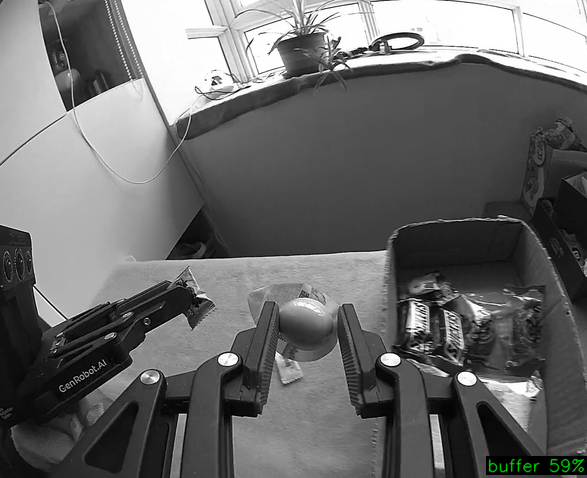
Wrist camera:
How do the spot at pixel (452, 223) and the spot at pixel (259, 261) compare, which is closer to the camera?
The spot at pixel (452, 223).
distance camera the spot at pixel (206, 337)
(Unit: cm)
30.6cm.
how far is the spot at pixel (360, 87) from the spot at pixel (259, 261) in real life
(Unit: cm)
48.3cm.
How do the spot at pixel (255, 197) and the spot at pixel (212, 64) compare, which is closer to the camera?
The spot at pixel (255, 197).
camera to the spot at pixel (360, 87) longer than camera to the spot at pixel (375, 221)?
No.
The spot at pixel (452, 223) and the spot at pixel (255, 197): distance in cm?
68.3cm.
